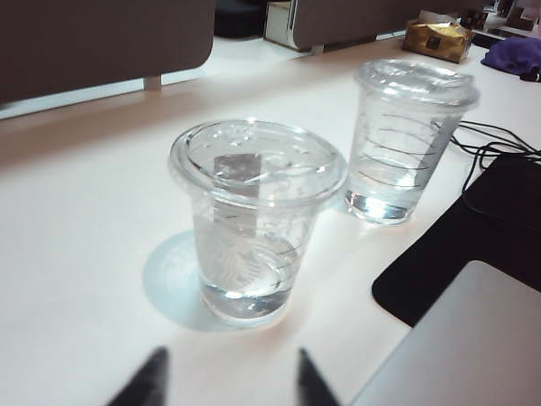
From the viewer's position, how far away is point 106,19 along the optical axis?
0.470 m

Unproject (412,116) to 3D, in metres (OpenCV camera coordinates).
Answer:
(0.107, -0.066, 0.310)

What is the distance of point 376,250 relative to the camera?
341 mm

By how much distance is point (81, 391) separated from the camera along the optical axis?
21.5 cm

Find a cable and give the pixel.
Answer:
(505, 146)

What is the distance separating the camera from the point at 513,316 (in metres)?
0.261

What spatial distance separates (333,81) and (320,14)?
16.3cm

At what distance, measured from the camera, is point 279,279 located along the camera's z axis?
0.248 m

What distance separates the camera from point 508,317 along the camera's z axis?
10.23 inches

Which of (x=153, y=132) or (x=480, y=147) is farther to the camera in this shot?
(x=480, y=147)

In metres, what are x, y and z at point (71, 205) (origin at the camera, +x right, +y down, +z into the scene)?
(-0.165, 0.002, 0.344)

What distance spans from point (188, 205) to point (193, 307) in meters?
0.117

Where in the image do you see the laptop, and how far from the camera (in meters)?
(482, 354), 0.234 meters

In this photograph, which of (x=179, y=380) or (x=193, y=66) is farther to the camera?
(x=193, y=66)

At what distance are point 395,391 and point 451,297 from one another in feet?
0.289

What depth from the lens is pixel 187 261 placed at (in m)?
0.304

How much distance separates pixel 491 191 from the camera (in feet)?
1.435

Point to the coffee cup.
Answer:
[251, 228]

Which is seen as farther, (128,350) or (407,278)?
(407,278)

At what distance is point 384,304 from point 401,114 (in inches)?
5.59
